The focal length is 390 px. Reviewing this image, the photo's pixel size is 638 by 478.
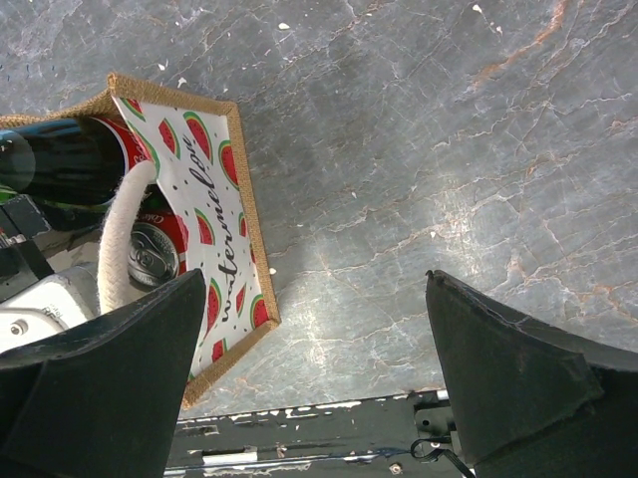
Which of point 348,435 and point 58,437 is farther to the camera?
point 348,435

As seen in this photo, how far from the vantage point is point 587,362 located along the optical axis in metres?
0.07

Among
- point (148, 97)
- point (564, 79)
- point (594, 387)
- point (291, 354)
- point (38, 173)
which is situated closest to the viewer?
point (594, 387)

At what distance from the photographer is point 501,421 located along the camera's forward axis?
0.09 meters

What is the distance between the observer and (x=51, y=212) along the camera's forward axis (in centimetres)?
20.8

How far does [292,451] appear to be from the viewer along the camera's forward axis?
1.389ft

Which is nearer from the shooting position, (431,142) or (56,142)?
(56,142)

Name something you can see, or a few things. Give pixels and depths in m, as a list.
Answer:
- bag (227, 229): 0.320 m

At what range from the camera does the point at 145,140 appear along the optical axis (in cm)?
23.5

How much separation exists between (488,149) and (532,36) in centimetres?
9.1

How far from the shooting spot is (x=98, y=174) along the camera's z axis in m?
0.23

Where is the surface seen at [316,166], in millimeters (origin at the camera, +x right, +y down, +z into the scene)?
(-2, -68, 359)

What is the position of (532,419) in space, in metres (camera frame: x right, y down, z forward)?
(0.042, 0.036, 0.076)

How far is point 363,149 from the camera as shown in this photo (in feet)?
1.14

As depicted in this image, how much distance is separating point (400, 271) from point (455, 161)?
4.27 inches

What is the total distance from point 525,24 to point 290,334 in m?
0.34

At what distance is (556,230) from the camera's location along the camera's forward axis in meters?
0.33
